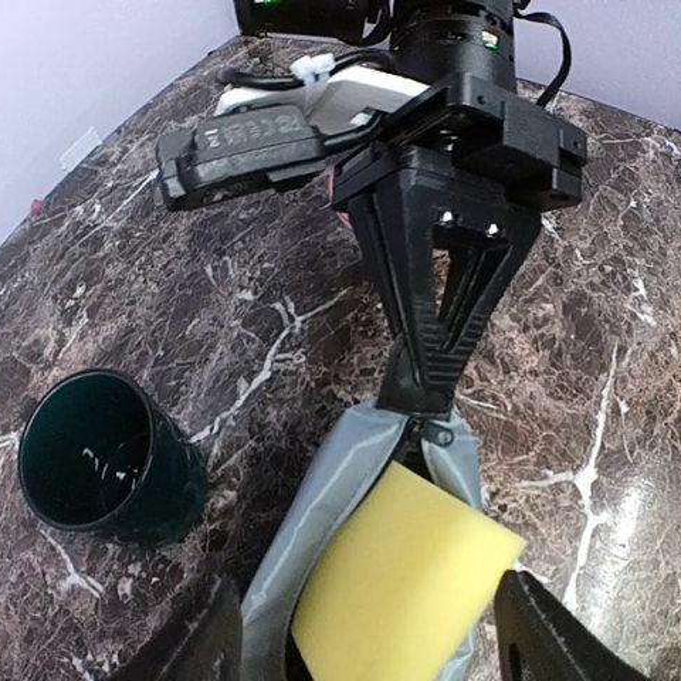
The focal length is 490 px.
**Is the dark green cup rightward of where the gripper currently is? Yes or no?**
No.

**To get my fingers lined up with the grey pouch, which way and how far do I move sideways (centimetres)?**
0.5cm left or so.

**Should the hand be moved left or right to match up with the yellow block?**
The answer is right.

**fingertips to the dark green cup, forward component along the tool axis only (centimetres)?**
16.3cm forward.

